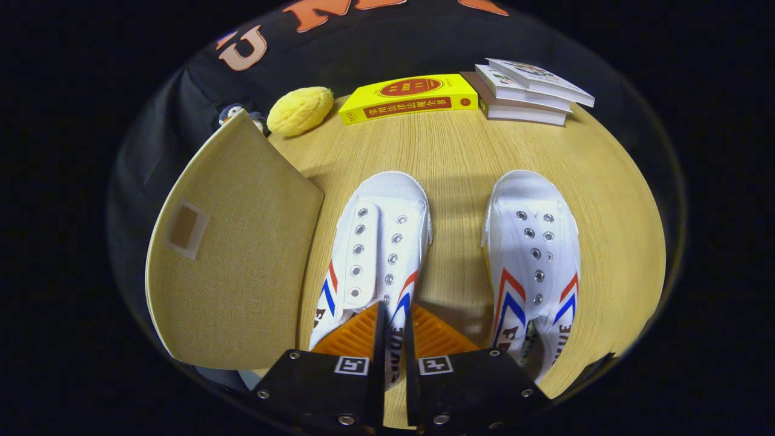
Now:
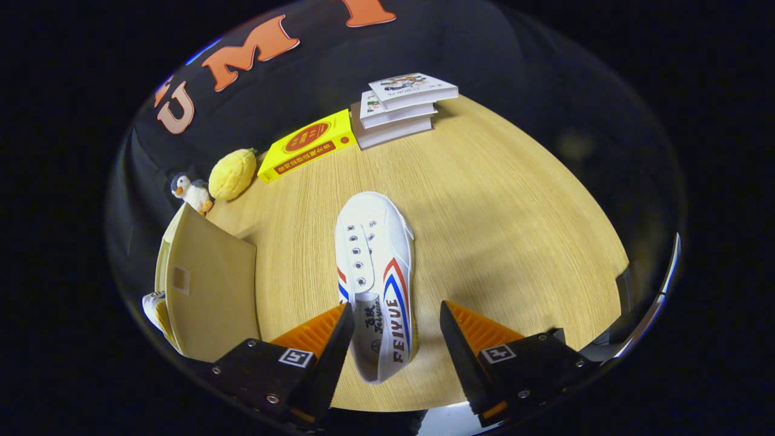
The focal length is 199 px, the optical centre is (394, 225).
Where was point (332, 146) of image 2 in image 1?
[447, 104]
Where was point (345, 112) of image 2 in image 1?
[458, 77]
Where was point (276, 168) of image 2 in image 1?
[366, 110]
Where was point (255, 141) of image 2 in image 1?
[333, 86]
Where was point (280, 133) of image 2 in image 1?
[368, 81]
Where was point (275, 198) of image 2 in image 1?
[359, 144]
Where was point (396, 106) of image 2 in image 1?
[537, 89]
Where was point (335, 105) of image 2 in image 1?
[440, 68]
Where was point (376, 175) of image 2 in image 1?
[514, 153]
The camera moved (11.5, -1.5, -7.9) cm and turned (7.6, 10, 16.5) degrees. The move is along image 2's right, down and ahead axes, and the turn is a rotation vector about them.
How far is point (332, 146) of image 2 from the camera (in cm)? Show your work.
In image 1: (447, 104)
Lens distortion: too large to triangulate
Estimated depth ≈ 39.0 cm
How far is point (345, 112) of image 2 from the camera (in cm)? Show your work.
In image 1: (458, 77)
Lens distortion: too large to triangulate
Estimated depth ≈ 44.4 cm
